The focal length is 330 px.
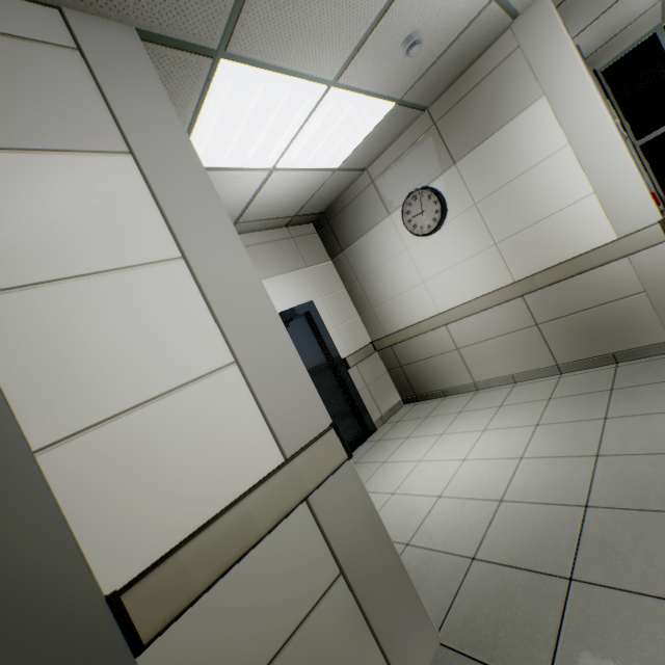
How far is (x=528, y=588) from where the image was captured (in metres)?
1.61

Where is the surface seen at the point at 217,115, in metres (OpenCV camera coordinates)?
(-0.82, -1.54, 2.37)

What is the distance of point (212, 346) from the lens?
1380mm

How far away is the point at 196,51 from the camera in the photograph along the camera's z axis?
1880 millimetres

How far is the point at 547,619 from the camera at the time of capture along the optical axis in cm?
145

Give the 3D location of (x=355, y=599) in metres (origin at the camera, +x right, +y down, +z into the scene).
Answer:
(0.10, 1.12, 1.40)

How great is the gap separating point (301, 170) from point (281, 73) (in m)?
1.37

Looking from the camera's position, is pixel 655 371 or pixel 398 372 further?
pixel 398 372

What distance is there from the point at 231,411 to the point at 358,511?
754 millimetres

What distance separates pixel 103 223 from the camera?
1.27m

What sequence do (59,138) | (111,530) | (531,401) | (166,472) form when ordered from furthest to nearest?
1. (531,401)
2. (59,138)
3. (166,472)
4. (111,530)

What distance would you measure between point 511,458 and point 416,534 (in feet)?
3.24

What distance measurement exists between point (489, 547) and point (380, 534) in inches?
33.8

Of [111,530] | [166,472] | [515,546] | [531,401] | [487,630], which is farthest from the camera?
[531,401]

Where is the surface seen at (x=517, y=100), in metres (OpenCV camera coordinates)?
(1.76, -2.20, 3.15)

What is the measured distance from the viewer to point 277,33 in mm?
1998

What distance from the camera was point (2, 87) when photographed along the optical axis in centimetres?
121

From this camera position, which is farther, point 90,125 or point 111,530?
point 90,125

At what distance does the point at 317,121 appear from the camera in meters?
2.96

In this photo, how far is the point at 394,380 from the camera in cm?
535

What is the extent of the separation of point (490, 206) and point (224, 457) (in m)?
3.66

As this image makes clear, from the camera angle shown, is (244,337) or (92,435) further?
(244,337)

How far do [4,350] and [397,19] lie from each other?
2972 mm
